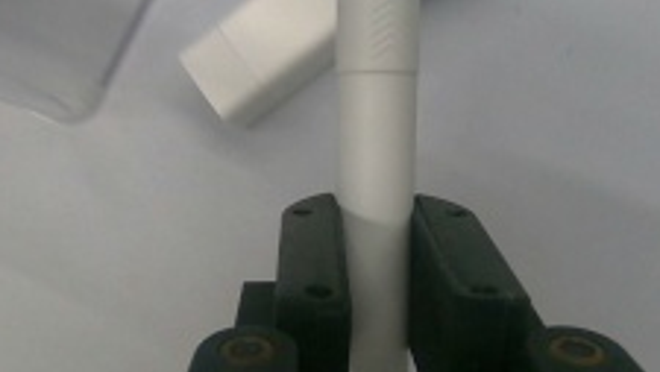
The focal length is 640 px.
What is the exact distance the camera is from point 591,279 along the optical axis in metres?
0.151

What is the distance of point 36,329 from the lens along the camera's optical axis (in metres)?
0.160

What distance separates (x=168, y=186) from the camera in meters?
0.160

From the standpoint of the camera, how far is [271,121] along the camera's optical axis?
0.159m

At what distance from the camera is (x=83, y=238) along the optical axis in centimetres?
16.0

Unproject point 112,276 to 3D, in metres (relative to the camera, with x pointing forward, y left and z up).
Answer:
(0.159, 0.055, -0.023)

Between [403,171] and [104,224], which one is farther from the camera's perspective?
[104,224]

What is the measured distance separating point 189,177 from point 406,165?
0.287 ft

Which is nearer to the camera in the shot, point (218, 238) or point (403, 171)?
point (403, 171)

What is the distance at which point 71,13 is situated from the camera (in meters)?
0.164

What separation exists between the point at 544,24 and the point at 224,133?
0.269 feet

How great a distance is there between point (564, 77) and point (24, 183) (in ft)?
0.452

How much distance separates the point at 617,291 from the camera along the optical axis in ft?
0.494

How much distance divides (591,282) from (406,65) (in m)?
0.095

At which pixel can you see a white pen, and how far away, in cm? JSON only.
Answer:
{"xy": [376, 224], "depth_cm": 8.7}

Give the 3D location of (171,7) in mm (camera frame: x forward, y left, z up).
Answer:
(163, 41, 46)

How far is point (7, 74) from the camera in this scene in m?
0.164
